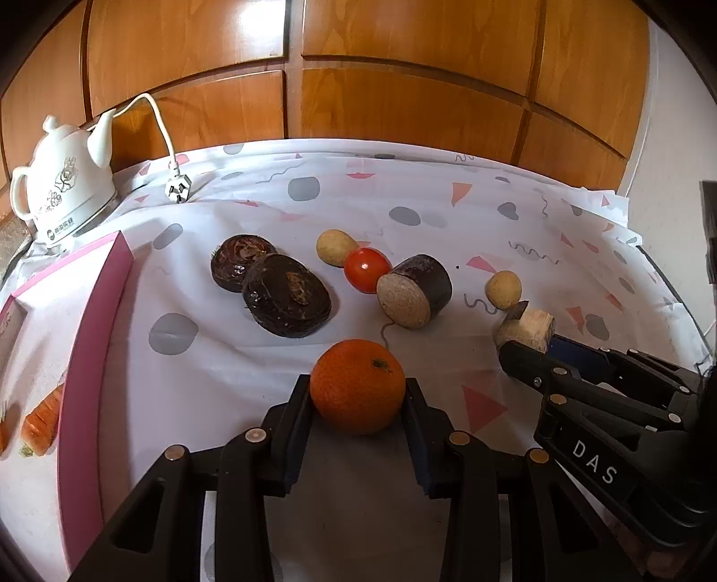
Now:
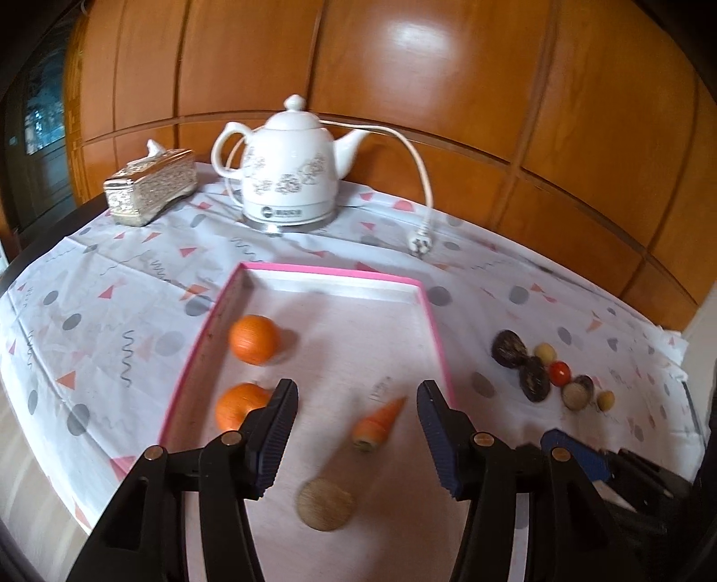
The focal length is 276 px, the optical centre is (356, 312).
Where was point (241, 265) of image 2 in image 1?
[10, 297]
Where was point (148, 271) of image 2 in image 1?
out of view
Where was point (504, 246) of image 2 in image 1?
[312, 150]
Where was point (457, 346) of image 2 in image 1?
[161, 290]
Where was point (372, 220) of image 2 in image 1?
[150, 190]
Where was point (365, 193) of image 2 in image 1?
[144, 168]
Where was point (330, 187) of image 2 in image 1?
[93, 182]
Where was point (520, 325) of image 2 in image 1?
[302, 224]
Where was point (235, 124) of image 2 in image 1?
[18, 169]
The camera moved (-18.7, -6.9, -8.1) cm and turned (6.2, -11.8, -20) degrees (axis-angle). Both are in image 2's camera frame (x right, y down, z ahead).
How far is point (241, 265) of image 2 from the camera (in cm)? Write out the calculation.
Match in image 1: (10, 297)
Lens distortion: too large to triangulate
Estimated depth ~ 25.8 cm
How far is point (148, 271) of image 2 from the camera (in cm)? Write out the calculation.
Match in image 1: out of view, so can't triangulate
Estimated depth ~ 27.4 cm
